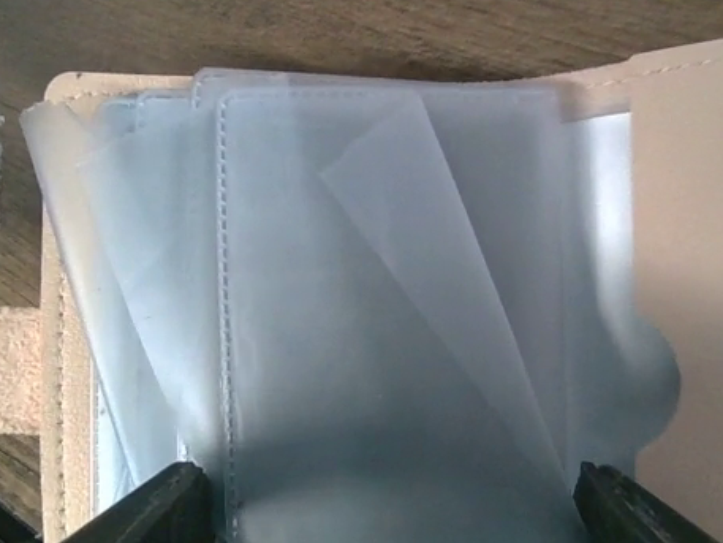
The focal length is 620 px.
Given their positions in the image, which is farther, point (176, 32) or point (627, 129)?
point (176, 32)

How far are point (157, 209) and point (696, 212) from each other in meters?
0.086

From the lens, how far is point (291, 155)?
0.315 ft

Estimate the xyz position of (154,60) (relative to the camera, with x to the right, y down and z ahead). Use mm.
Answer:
(-48, -49, 146)

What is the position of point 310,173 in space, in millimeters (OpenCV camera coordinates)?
(-8, -15, 96)

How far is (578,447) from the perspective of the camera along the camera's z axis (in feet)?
0.331

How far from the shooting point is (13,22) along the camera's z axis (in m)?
0.167

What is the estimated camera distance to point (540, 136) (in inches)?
4.08

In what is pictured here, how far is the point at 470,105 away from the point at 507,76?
0.014 metres

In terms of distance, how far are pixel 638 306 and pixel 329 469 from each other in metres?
0.057

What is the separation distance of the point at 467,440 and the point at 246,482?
0.034 metres

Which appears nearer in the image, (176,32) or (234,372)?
(234,372)

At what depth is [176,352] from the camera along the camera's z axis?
97mm

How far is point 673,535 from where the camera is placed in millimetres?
68

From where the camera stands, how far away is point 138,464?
10.0 centimetres

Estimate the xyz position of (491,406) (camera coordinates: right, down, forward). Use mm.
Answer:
(21, 22, 98)

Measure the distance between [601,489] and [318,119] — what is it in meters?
0.069

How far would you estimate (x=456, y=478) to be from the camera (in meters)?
0.095

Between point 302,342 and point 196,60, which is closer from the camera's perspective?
point 302,342

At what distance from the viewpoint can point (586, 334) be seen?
4.01 inches
